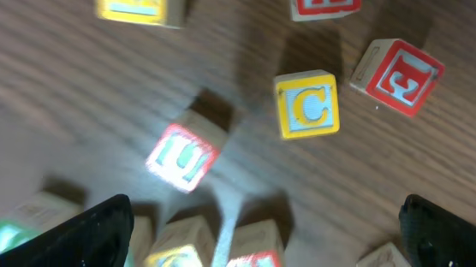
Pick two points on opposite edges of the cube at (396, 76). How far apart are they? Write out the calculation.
Actual size ≈ 3.0 cm
Edges: (383, 102), (412, 46)
Size in pixels = √((412 − 383)² + (102 − 46)²) = 63 px
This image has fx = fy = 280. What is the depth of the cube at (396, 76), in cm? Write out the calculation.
Distance from the camera = focal length × actual size ÷ size in pixels = 280 × 3.0 ÷ 63 = 13.3 cm
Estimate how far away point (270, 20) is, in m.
0.160
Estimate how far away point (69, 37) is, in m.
0.164
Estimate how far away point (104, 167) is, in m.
0.182
